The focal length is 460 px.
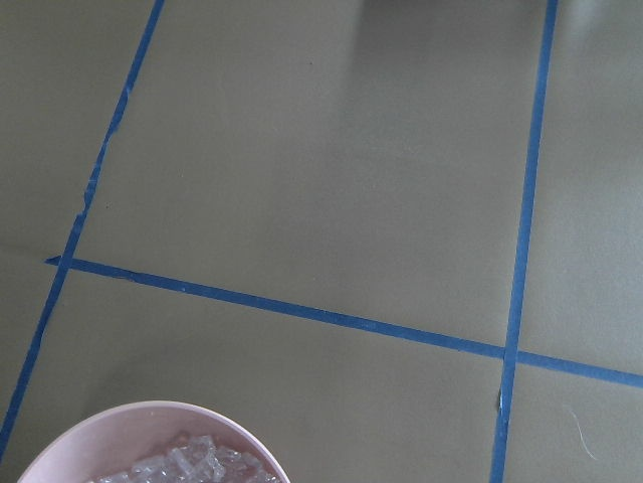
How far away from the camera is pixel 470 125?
0.444 meters

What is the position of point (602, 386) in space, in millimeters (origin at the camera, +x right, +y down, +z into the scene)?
(232, 122, 384)

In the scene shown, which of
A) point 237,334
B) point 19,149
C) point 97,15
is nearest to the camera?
point 237,334

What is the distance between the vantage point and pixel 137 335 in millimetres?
404

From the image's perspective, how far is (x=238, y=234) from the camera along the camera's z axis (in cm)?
42.4

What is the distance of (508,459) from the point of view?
1.223ft

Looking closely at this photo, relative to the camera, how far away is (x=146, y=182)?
0.438 meters

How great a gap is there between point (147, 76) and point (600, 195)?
0.449 metres

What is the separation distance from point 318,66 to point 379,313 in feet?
0.818

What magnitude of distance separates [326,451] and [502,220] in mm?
251

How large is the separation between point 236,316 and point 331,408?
0.111 metres

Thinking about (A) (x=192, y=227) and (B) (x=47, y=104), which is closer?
(A) (x=192, y=227)

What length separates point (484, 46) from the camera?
46.3 cm

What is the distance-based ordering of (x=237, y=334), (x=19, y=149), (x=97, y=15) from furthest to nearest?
(x=97, y=15)
(x=19, y=149)
(x=237, y=334)

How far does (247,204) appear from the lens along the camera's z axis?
43.1cm

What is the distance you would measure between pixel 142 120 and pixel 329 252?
22.5 centimetres

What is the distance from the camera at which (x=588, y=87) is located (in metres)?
0.450

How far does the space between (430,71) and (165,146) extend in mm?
269

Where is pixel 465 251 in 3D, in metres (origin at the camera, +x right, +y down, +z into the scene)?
(0.128, 0.010, 0.415)

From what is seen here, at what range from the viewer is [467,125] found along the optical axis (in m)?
0.444

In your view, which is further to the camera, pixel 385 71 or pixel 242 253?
pixel 385 71

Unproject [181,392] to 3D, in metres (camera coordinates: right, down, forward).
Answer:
(-0.119, 0.129, 0.391)

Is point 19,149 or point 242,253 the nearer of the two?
point 242,253
